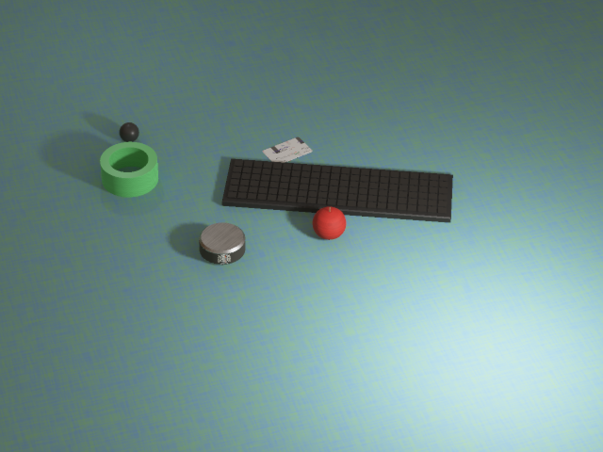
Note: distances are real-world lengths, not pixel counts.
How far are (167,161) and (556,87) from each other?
835 mm

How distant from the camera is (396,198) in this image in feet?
10.011

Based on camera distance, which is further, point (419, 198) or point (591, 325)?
point (419, 198)

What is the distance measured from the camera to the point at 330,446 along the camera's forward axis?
2.612 metres

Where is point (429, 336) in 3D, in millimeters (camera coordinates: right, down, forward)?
(223, 193, 2801)

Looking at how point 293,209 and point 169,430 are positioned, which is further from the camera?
point 293,209

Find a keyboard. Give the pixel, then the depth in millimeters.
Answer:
(339, 190), 3066 millimeters

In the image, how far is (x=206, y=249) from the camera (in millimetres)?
2915

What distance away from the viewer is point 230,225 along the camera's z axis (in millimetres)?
2960

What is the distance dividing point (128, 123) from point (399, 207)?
570 millimetres

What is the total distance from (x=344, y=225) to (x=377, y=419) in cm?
44.7

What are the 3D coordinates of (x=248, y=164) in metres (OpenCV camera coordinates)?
(-0.103, -0.120, 3.122)

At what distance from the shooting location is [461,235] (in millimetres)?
2999

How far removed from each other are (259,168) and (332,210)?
0.736 feet

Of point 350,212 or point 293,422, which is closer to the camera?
point 293,422

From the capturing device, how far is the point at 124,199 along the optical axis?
10.059 ft

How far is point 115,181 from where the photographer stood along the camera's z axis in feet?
10.005

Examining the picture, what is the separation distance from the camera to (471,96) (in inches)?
130.77
